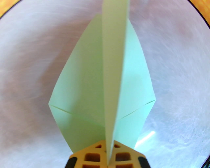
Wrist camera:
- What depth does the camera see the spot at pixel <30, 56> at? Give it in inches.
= 5.6
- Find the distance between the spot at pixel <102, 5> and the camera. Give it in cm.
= 15.9
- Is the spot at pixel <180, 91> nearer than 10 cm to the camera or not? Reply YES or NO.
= NO.
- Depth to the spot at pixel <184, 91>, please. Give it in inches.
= 6.1
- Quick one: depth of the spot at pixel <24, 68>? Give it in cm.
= 13.8
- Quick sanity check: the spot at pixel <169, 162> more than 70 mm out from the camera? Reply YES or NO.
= YES.
